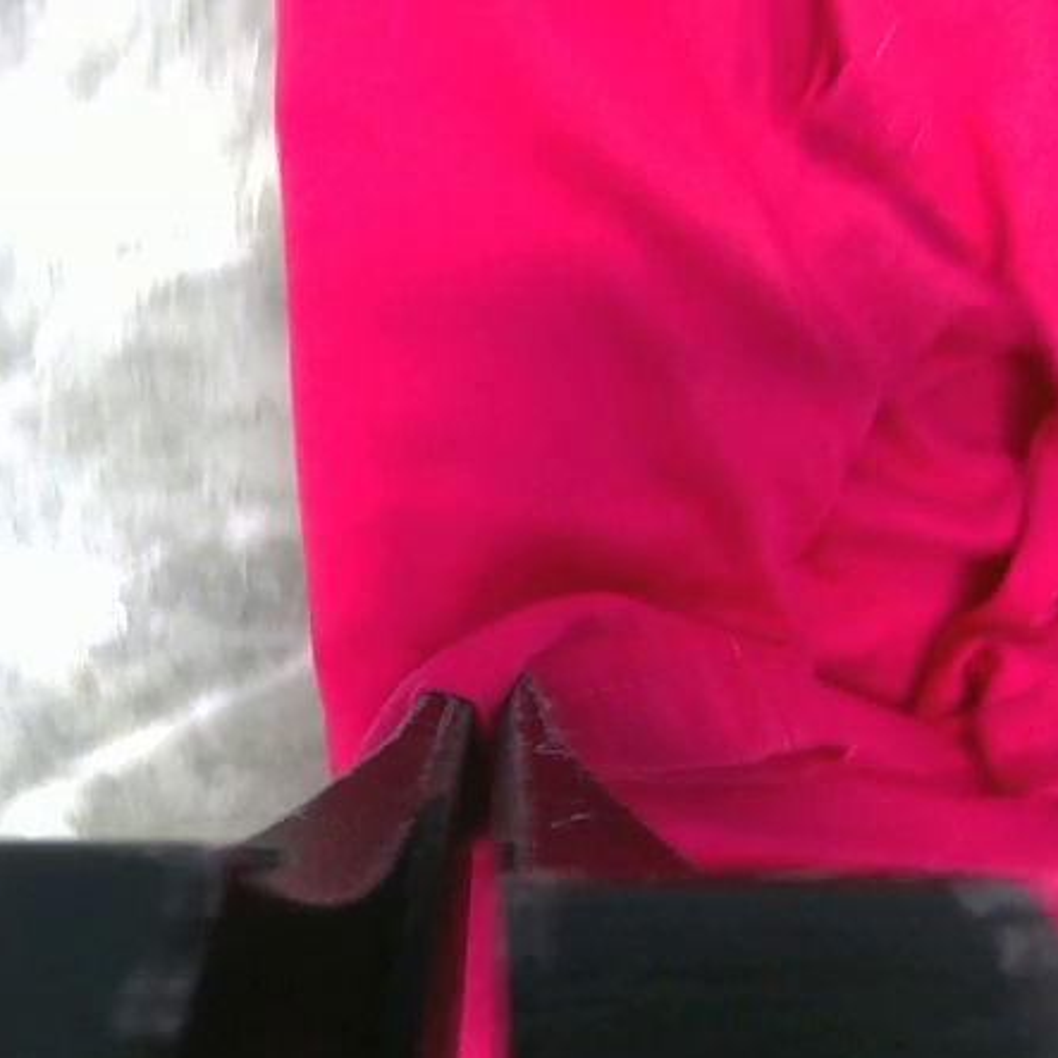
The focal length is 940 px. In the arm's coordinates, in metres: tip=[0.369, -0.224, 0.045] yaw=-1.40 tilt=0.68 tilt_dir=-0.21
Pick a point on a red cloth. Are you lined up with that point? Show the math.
Red cloth: pixel (796, 376)
Spot straight below the gripper: (470, 658)
Offset right in the picture ≈ 0.054 m
Offset up in the picture ≈ 0.049 m
Picture right, in the arm's axes = (cos(yaw), sin(yaw)) = (cos(-1.40), sin(-1.40)) = (0.170, -0.985)
Picture up, in the arm's axes = (-sin(yaw), cos(yaw)) = (0.985, 0.170)
Move = offset right × picture right + offset up × picture up = 0.054 × (0.170, -0.985) + 0.049 × (0.985, 0.170) = (0.057, -0.045) m
New position = tip + move = (0.369, -0.224) + (0.057, -0.045) = (0.426, -0.269) m
Distance to move = √(0.057² + (-0.045)²) = 0.073 m
Lined up (within 0.02 m)? 0.073 ≥ 0.02, so no
